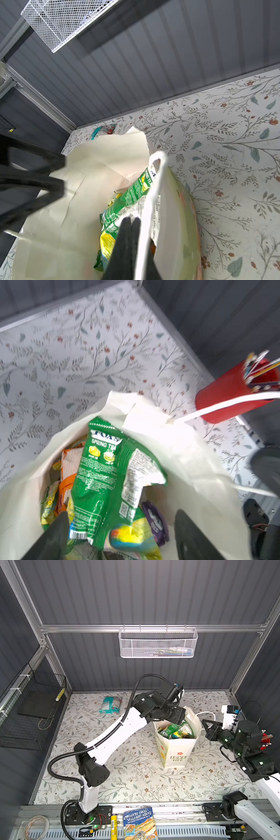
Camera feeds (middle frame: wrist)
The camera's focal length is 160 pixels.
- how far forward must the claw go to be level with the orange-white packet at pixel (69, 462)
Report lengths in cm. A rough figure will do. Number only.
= 13
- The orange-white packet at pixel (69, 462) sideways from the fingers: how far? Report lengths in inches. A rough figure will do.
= left: 3
